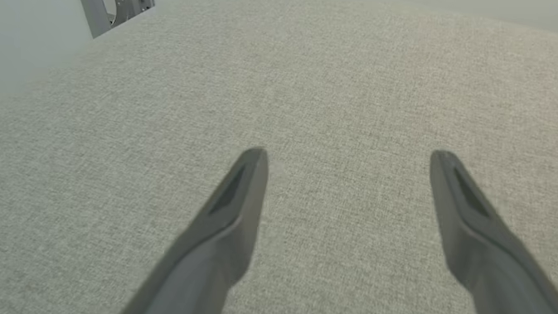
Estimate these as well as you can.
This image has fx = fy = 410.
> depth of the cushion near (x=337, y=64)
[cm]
31.9 cm.
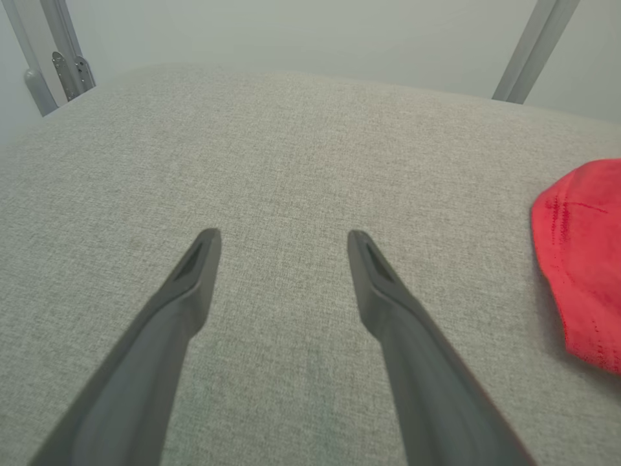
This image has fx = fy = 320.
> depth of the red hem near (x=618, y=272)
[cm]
17.0 cm.
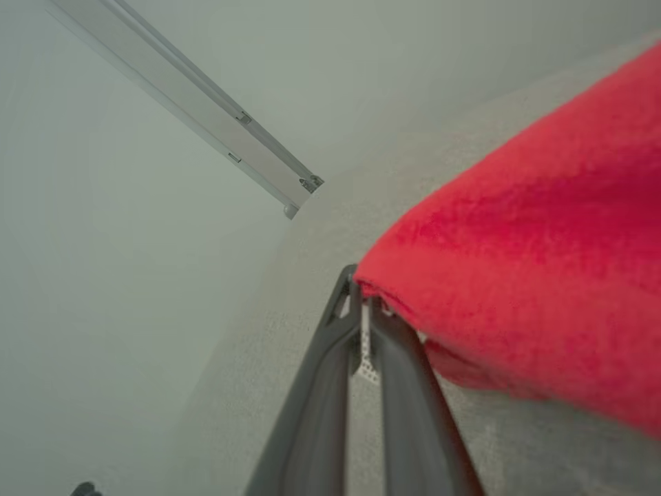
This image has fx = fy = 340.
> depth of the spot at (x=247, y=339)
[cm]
45.0 cm.
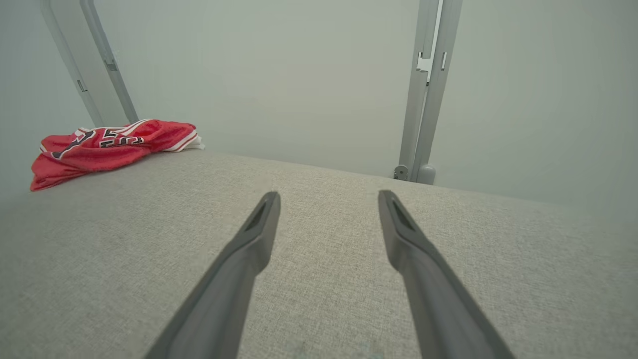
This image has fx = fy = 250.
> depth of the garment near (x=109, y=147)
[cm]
39.8 cm.
